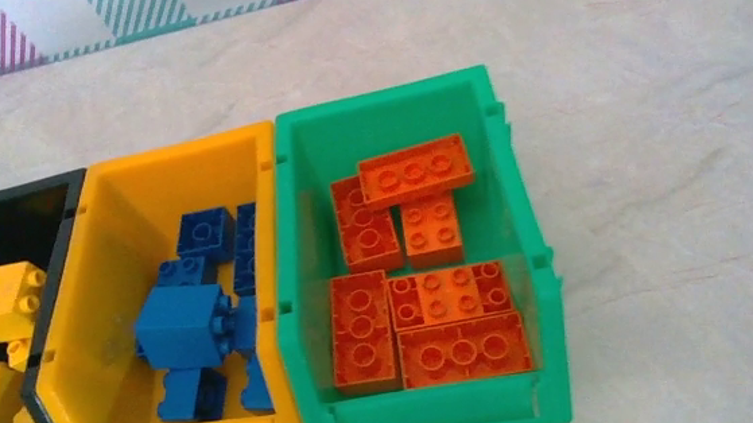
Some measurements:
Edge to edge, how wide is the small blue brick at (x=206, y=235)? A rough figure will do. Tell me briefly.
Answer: Around 4 cm, I'd say.
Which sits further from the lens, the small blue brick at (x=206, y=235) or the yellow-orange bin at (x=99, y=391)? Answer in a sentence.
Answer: That's the small blue brick.
